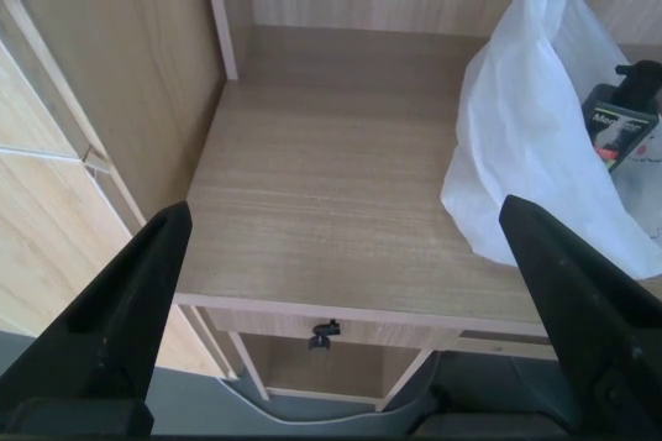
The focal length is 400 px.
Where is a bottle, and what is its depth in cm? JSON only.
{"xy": [620, 106], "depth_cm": 38.2}
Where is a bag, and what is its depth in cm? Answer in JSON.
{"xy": [524, 156], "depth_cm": 35.4}
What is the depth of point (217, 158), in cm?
47.0
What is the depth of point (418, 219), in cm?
42.6
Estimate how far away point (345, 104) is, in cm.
52.7
